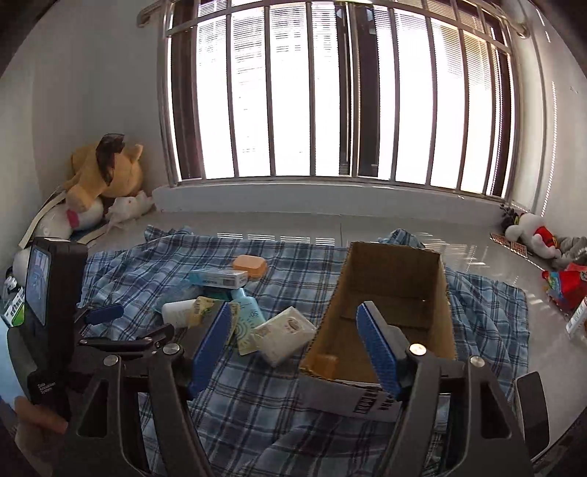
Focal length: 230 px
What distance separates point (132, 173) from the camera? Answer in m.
0.643

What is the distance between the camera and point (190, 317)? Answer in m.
0.276

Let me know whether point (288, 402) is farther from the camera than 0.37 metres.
nope

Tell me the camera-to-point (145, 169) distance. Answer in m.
0.700

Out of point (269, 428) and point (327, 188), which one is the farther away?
point (327, 188)

